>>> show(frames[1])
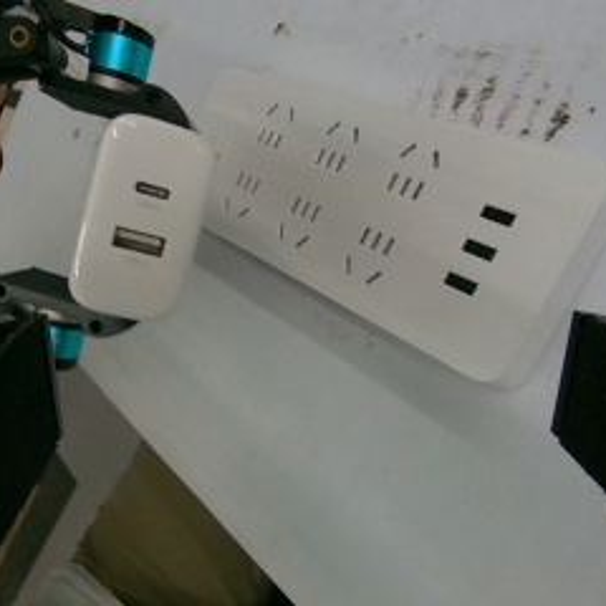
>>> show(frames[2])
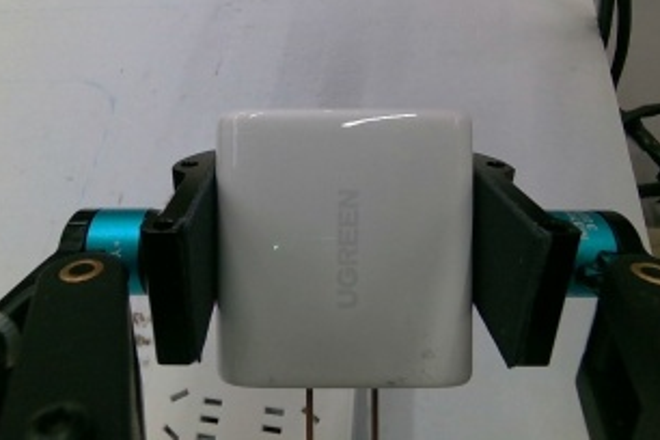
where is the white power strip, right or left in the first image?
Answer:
right
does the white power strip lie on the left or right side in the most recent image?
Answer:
left
